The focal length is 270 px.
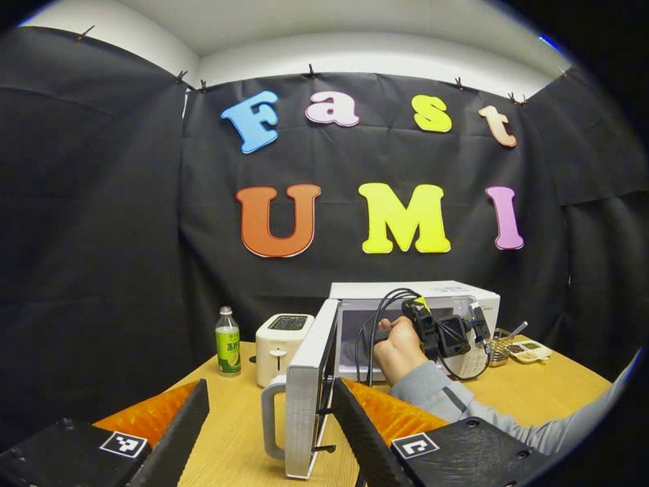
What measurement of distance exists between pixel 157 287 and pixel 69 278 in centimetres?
32.4

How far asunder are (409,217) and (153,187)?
916mm

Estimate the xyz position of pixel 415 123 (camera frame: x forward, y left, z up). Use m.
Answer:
(0.972, -0.408, 0.580)

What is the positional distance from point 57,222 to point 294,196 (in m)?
0.794

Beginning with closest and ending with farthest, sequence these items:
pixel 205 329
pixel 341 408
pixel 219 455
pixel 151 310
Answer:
pixel 341 408, pixel 219 455, pixel 151 310, pixel 205 329

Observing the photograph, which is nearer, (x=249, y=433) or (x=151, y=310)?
(x=249, y=433)

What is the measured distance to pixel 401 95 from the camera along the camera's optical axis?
988mm

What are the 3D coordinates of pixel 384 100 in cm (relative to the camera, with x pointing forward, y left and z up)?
(98.4, -29.3, 71.3)

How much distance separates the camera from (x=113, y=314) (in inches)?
22.71

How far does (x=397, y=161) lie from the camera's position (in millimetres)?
952

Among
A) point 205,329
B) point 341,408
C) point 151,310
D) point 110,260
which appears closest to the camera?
point 341,408

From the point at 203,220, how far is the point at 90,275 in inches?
18.03

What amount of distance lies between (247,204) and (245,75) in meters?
0.822

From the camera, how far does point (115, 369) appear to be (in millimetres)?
532

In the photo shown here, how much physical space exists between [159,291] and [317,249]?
57.8cm

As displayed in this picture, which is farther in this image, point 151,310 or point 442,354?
point 151,310

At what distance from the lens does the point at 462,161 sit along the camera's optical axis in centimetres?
94.9

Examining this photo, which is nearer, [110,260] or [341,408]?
[341,408]

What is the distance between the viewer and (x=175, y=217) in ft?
2.767

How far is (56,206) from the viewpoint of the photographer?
1.393 ft

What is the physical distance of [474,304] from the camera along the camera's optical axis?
0.460 m

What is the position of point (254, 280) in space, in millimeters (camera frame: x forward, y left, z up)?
(896, 245, -148)

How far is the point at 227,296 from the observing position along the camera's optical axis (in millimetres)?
875
